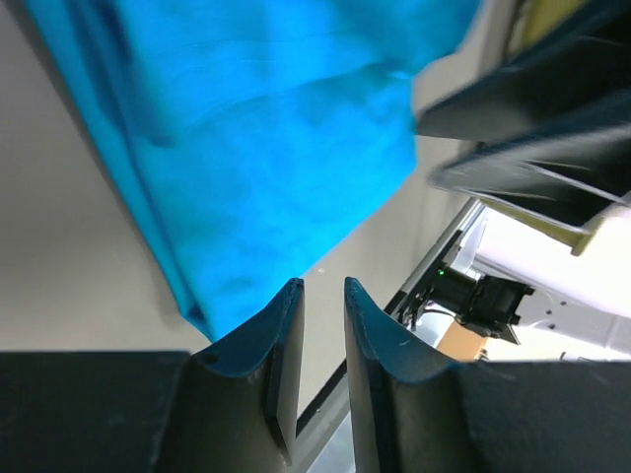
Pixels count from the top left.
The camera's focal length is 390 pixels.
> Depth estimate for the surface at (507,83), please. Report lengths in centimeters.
17.6 centimeters
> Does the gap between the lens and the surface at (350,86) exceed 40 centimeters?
No
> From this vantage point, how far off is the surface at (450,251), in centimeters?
62.5 centimeters
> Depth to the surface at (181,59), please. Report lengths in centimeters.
10.8 centimeters
